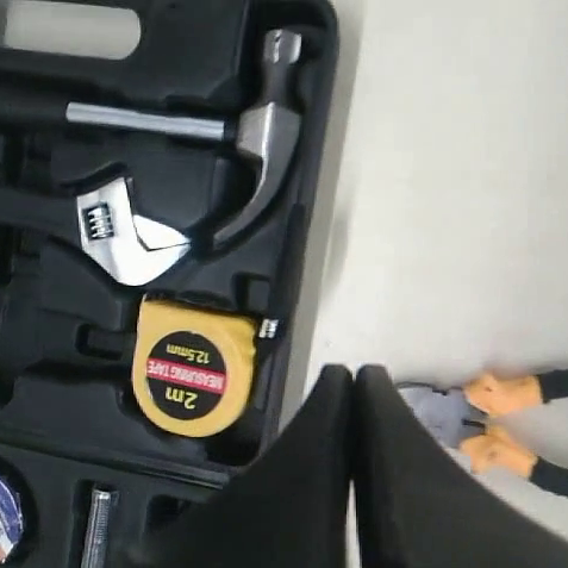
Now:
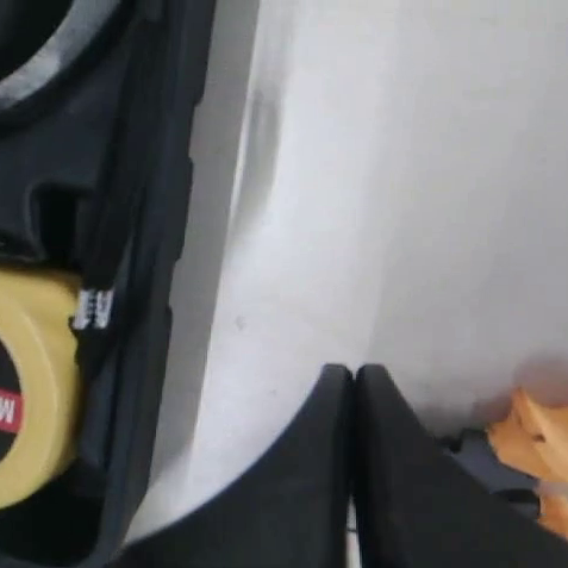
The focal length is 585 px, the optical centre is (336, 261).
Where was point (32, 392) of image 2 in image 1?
[231, 373]
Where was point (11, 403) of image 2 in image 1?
[221, 379]
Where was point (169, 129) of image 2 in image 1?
[298, 244]
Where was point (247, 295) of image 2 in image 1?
[331, 327]
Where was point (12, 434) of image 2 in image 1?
[220, 394]
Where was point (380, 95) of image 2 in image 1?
[399, 220]
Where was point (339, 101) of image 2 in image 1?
[378, 223]
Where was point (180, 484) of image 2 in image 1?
hidden
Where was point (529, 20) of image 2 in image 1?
[473, 181]
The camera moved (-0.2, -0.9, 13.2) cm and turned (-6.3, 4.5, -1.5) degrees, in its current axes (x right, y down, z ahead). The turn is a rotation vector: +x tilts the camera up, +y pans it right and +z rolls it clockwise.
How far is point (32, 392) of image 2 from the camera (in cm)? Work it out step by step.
Same point in image 1: (231, 373)
Lens distortion: small
With the camera's turn undone = (231, 373) rotated by (6.3, -4.5, 1.5) degrees = (183, 305)
Disparity in x = 183 − 32 = 151 px
Pixels from centre = 183 − 336 = -153 px
Depth = (focal length × move right − pixels from centre × move ahead) ÷ disparity = (585 × (-0.2) − (-153) × 13.2) ÷ 151 = (-117 − (-2019.6)) ÷ 151 = 1902.6 ÷ 151 = 12.6 cm
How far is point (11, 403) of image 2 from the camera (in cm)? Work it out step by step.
Same point in image 1: (221, 379)
Lens distortion: small
With the camera's turn undone = (221, 379) rotated by (6.3, -4.5, 1.5) degrees = (172, 311)
Disparity in x = 172 − 11 = 161 px
Pixels from centre = 172 − 336 = -164 px
Depth = (focal length × move right − pixels from centre × move ahead) ÷ disparity = (585 × (-0.2) − (-164) × 13.2) ÷ 161 = (-117 − (-2164.8)) ÷ 161 = 2047.8 ÷ 161 = 12.7 cm
